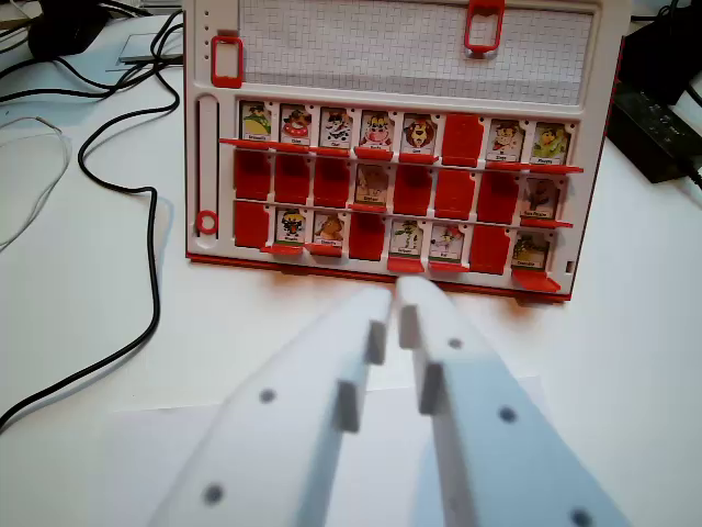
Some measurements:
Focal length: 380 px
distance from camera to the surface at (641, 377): 26.5 centimeters
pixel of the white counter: (88, 329)
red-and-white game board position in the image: (395, 66)
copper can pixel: not found
